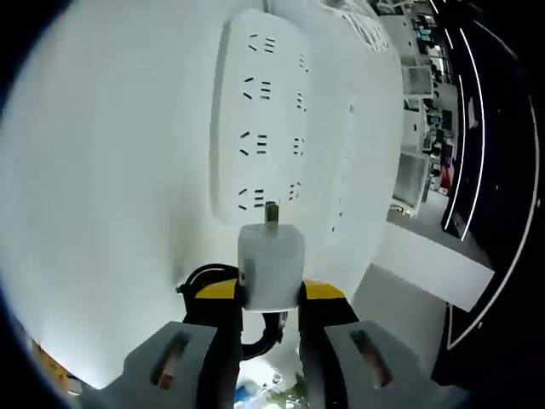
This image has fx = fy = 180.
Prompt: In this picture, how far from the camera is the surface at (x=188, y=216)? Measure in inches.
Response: Relative to the camera, the surface at (x=188, y=216) sits at a depth of 6.0 in.

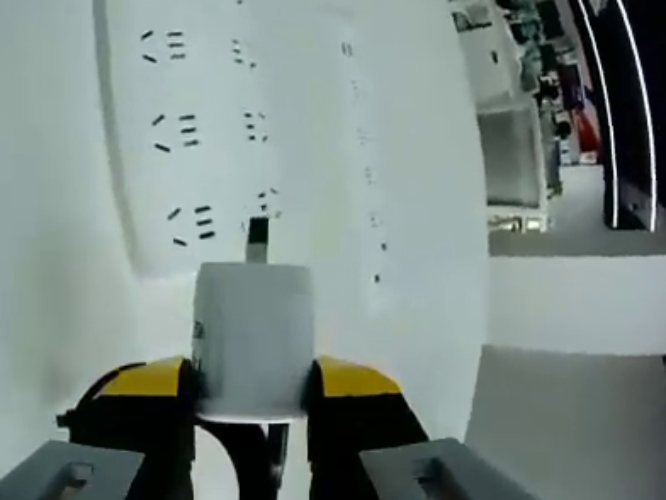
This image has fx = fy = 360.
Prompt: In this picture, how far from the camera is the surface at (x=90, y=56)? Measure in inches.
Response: Relative to the camera, the surface at (x=90, y=56) sits at a depth of 5.3 in.

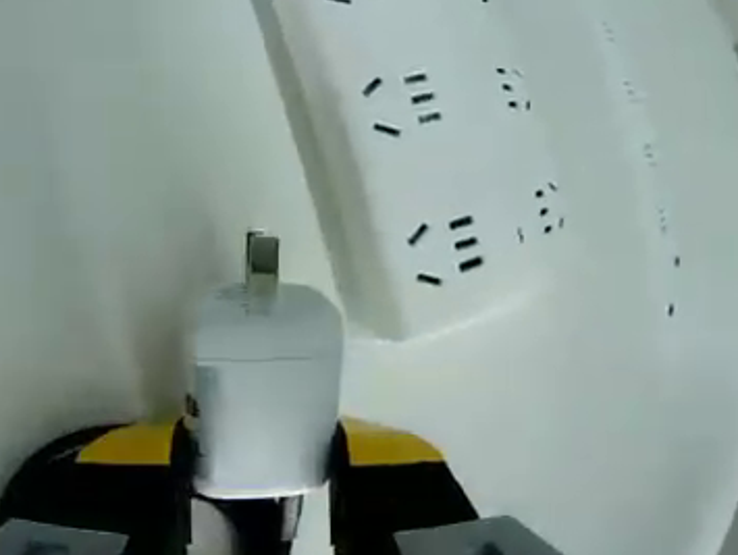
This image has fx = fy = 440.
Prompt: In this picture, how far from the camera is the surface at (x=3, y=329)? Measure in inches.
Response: Relative to the camera, the surface at (x=3, y=329) sits at a depth of 3.9 in.

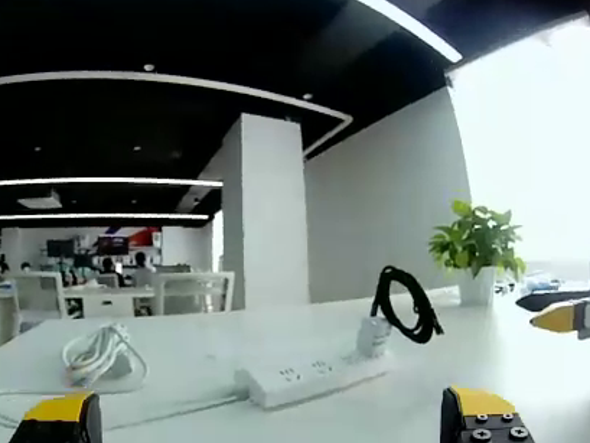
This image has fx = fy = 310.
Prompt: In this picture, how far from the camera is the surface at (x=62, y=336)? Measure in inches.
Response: Relative to the camera, the surface at (x=62, y=336) sits at a depth of 20.1 in.

